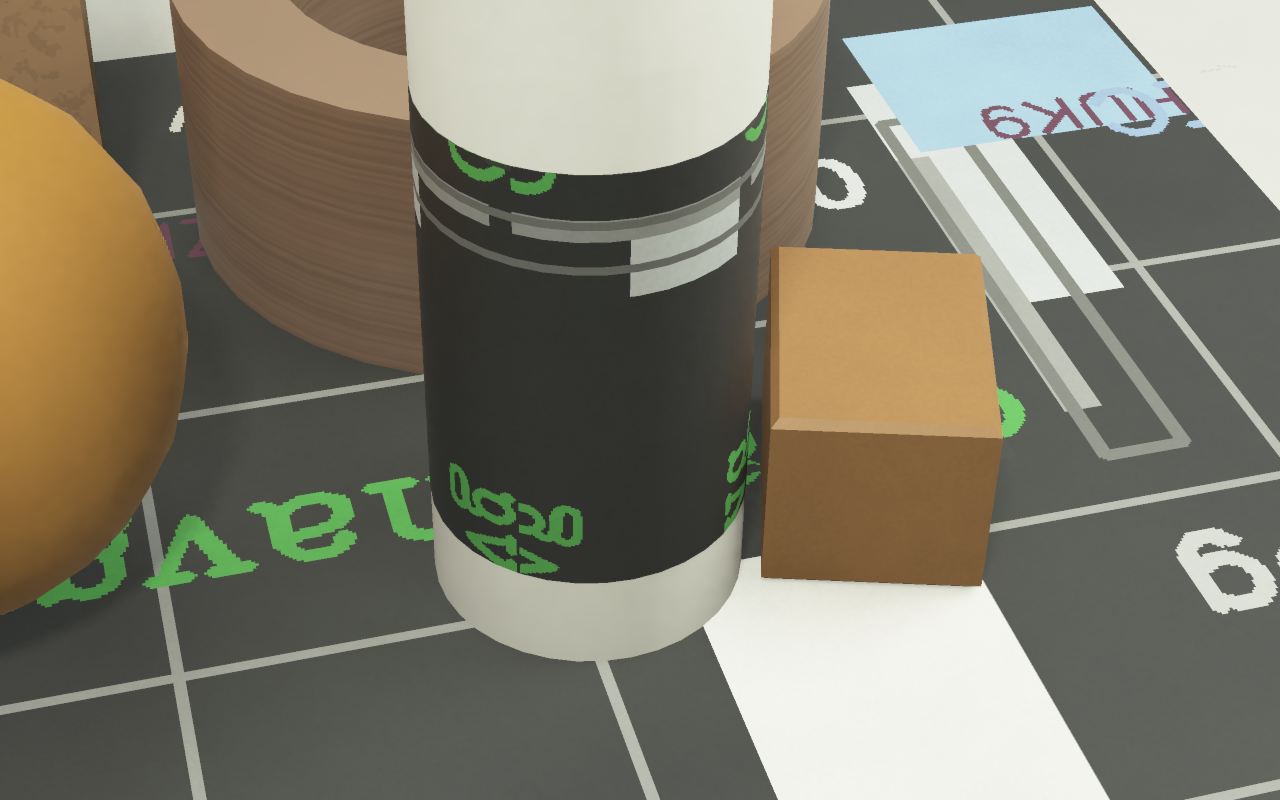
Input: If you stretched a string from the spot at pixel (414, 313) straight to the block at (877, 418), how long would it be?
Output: It's about 8.5 centimeters.
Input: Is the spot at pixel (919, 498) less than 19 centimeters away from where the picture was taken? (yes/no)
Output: No
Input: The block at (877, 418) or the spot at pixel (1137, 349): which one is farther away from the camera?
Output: The spot at pixel (1137, 349) is the more distant one.
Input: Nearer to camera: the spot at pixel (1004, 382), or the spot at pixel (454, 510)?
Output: The spot at pixel (454, 510), it seems.
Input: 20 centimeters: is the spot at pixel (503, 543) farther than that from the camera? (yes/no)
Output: Yes
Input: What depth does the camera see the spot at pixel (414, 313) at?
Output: I'd estimate 36.5 centimeters.
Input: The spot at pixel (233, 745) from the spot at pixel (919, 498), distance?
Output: 10.0 centimeters
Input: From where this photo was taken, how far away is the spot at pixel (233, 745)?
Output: I'd estimate 30.9 centimeters.
